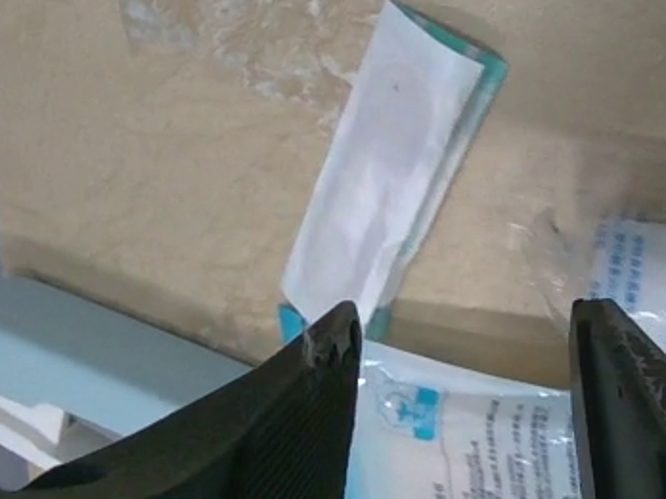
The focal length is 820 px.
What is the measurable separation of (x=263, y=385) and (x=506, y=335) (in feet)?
0.371

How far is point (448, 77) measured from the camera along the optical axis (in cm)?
18.4

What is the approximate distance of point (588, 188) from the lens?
0.184 m

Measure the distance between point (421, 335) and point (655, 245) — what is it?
0.269ft

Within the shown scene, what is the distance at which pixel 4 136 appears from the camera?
10.22 inches

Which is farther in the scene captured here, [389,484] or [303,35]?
[389,484]

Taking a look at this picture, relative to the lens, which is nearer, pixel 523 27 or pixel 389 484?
pixel 523 27

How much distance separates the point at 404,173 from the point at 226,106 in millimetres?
53

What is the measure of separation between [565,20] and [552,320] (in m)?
0.075

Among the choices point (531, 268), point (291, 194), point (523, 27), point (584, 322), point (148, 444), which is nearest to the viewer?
point (148, 444)

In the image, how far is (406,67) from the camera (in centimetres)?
18.8

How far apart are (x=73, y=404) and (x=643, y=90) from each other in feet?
0.574

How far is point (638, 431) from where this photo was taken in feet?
0.322

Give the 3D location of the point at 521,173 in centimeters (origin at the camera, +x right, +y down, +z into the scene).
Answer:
(4.4, -1.8, 19.0)

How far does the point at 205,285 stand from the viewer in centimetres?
24.9

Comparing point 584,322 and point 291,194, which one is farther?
point 291,194

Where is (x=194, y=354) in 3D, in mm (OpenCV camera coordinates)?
(-37, 29, 252)

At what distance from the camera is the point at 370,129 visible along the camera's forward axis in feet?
0.651

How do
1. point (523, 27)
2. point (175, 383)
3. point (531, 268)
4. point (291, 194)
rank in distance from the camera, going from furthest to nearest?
point (175, 383)
point (291, 194)
point (531, 268)
point (523, 27)

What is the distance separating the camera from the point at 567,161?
183 millimetres

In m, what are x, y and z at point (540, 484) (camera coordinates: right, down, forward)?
(0.052, 0.059, 0.203)

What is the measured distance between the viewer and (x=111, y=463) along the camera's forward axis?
0.088 meters

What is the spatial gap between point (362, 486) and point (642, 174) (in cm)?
12.1
